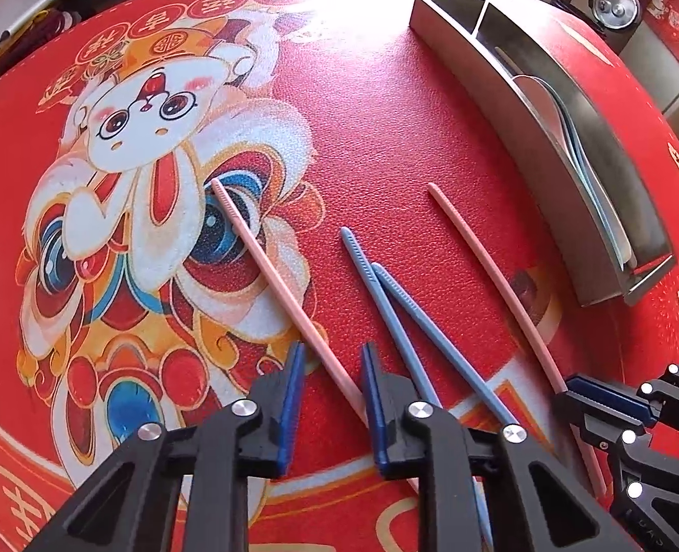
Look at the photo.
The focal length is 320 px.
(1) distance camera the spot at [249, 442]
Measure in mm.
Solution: 69
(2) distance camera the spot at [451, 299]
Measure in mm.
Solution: 142
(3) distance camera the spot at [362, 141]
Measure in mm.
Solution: 165
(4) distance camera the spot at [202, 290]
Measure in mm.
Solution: 135
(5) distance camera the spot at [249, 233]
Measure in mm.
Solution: 143
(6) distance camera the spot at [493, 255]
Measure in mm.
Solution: 150
